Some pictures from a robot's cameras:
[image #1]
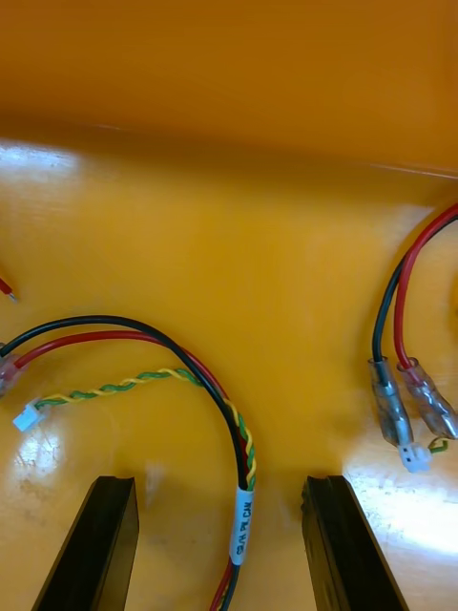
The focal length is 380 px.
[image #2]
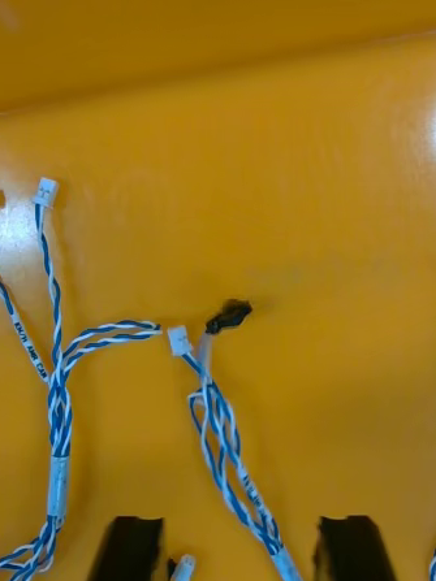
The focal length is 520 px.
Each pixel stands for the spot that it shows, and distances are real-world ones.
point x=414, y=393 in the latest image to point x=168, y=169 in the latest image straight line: 10.3 centimetres
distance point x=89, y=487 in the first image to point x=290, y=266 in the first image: 8.2 centimetres
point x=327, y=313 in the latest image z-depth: 15.7 centimetres
